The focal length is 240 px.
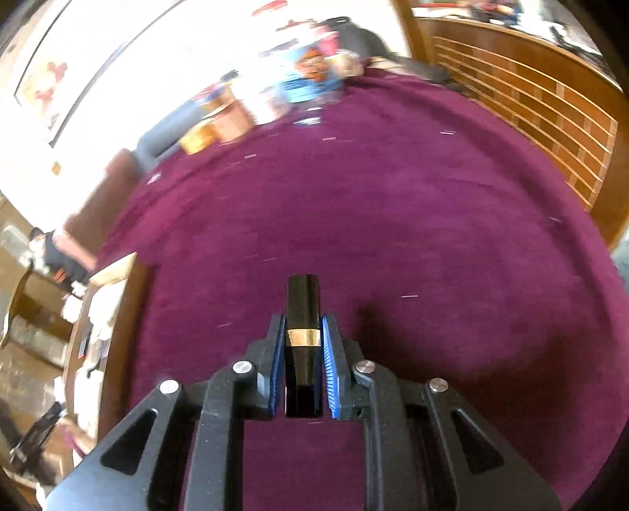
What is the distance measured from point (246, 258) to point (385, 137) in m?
0.213

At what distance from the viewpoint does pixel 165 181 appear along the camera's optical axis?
20.53 inches

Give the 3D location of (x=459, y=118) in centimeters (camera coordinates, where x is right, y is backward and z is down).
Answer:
(17.9, -19.8, -15.9)

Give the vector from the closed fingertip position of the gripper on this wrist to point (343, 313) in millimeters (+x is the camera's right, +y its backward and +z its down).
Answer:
(28, -35, 2)

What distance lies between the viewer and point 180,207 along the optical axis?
0.381m

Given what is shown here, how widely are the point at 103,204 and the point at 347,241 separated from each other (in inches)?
65.17

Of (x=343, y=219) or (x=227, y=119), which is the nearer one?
(x=343, y=219)

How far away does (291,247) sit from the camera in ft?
0.715

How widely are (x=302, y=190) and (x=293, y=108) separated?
0.894 feet

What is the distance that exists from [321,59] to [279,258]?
1.120ft

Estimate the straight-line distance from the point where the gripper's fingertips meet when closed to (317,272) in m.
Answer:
0.069

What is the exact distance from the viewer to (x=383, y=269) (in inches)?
6.67

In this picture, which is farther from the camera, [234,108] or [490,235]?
[234,108]

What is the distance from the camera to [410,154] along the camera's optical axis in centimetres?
22.2

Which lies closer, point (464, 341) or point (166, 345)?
point (464, 341)

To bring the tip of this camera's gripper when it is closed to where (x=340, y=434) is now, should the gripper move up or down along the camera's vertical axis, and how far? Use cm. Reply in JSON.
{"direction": "down", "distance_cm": 7.1}

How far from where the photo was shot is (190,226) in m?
0.325

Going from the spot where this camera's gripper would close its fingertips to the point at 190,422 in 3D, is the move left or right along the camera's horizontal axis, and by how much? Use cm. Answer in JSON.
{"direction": "left", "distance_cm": 3.7}

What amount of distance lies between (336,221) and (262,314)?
0.103m

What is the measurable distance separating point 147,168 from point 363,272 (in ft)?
5.826

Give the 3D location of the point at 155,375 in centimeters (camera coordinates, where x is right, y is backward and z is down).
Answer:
(-15.6, -20.2, 12.5)

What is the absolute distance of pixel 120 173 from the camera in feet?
4.289

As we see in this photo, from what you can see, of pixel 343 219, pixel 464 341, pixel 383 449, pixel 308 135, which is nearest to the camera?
pixel 383 449

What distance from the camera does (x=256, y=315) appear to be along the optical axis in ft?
0.638

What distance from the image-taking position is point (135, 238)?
16.46 inches

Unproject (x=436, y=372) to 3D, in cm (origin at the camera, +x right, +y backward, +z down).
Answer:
(8.0, -11.7, 6.8)

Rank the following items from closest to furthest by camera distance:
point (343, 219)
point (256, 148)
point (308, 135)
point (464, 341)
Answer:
point (464, 341) < point (343, 219) < point (308, 135) < point (256, 148)
